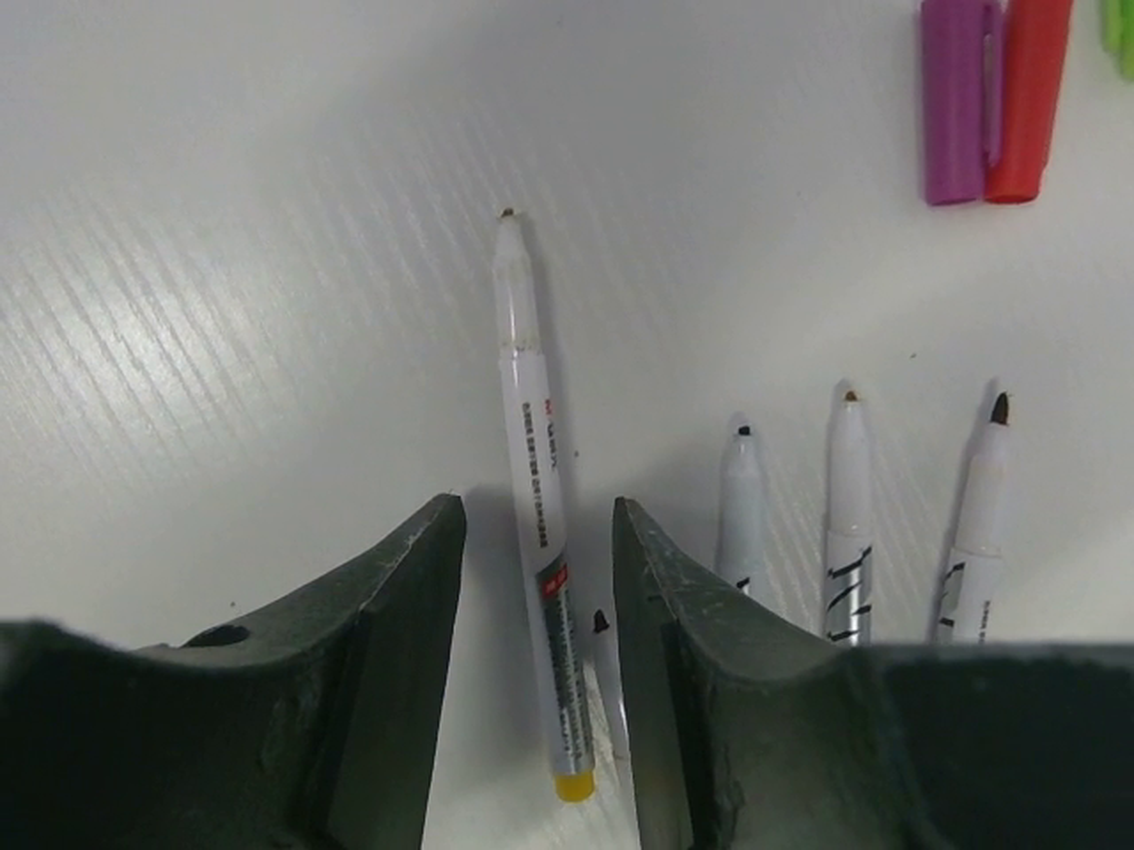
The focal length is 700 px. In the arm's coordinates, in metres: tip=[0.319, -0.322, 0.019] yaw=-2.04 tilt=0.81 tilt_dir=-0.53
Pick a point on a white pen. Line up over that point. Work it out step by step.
White pen: pixel (528, 424)
Going straight down, the gripper lands at: (570, 516)
Offset right in the picture ≈ -0.008 m
Offset up in the picture ≈ 0.021 m
Picture right, in the arm's axes = (cos(yaw), sin(yaw)) = (cos(-2.04), sin(-2.04)) = (-0.452, -0.892)
Picture up, in the arm's axes = (-sin(yaw), cos(yaw)) = (0.892, -0.452)
Move = offset right · picture right + offset up · picture up = -0.008 · (-0.452, -0.892) + 0.021 · (0.892, -0.452) = (0.022, -0.002) m
Target = tip + move = (0.319, -0.322) + (0.022, -0.002) = (0.341, -0.324) m
Length of the move = √(0.022² + (-0.002)²) = 0.022 m
Already lined up (within 0.02 m)? 0.022 ≥ 0.02, so no
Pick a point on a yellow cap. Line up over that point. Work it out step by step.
Yellow cap: pixel (573, 788)
Going straight down, the gripper lands at: (570, 516)
Offset right in the picture ≈ 0.001 m
Offset up in the picture ≈ -0.061 m
Picture right, in the arm's axes = (cos(yaw), sin(yaw)) = (cos(-2.04), sin(-2.04)) = (-0.452, -0.892)
Picture up, in the arm's axes = (-sin(yaw), cos(yaw)) = (0.892, -0.452)
Move = offset right · picture right + offset up · picture up = 0.001 · (-0.452, -0.892) + (-0.061) · (0.892, -0.452) = (-0.055, 0.027) m
Target = tip + move = (0.319, -0.322) + (-0.055, 0.027) = (0.264, -0.295) m
Length of the move = √((-0.055)² + 0.027²) = 0.061 m
Already lined up (within 0.02 m)? 0.061 ≥ 0.02, so no
